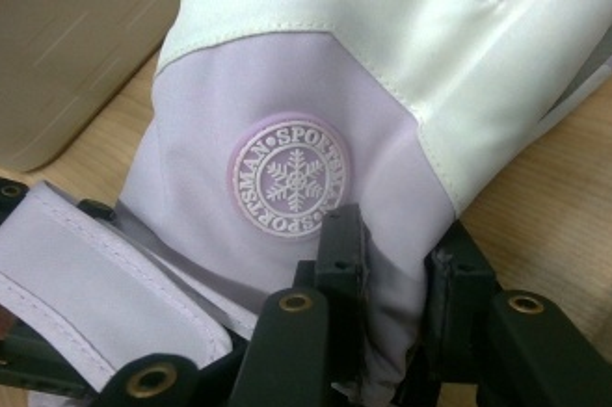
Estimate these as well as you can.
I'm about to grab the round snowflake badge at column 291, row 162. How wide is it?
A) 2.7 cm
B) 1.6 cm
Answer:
A
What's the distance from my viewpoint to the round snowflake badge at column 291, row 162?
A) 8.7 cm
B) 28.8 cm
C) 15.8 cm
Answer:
A
